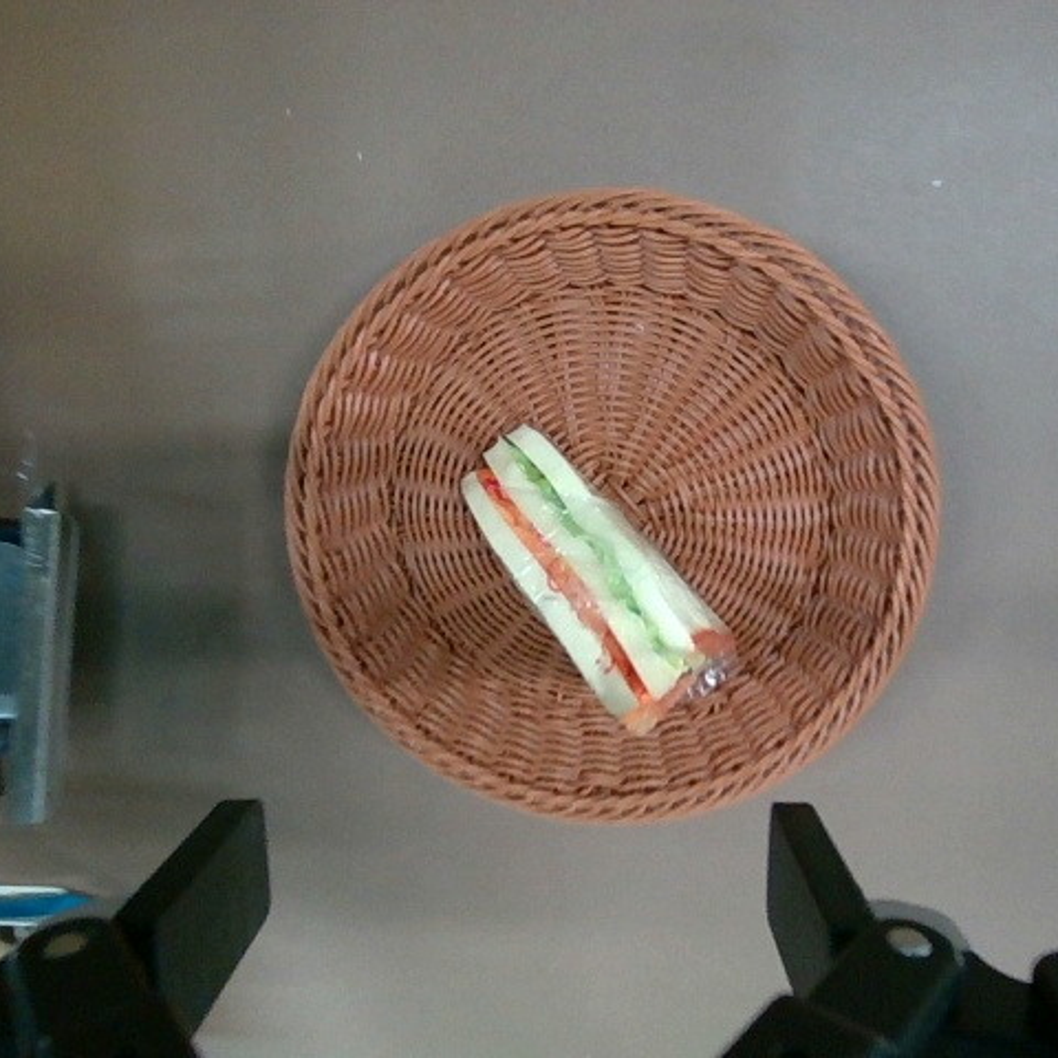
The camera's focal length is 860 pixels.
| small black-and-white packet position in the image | Can't see any small black-and-white packet |
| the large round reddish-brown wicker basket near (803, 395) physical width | 11.4 in |
